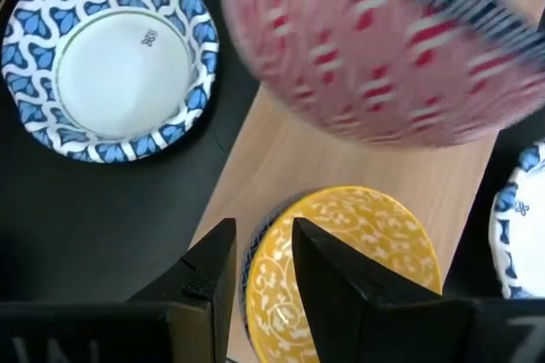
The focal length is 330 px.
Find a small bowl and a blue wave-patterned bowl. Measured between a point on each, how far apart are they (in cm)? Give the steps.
Small bowl: pixel (111, 59), depth ≈ 31.7 cm
Blue wave-patterned bowl: pixel (526, 221), depth ≈ 30.4 cm
Offset in the image plane ≈ 42.3 cm
Depth offset = 31.7 - 30.4 = 1.3 cm
Straight-line distance = √(offset in the image plane² + depth offset²) = √(42.3² + 1.3²) = 42.3 cm
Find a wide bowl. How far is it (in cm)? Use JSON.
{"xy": [405, 72], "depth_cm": 8.5}
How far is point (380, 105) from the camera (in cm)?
9.4
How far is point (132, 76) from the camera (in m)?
0.315
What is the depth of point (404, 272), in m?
0.205
